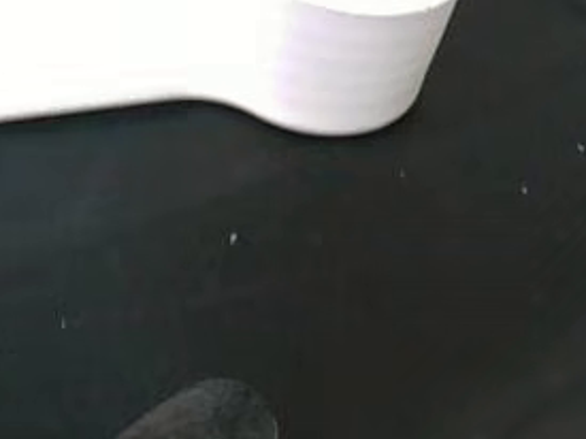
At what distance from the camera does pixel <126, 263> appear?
Somewhere near 195 mm.

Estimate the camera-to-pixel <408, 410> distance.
Maybe 184 mm.

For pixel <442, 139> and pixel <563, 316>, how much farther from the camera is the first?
by 34 mm

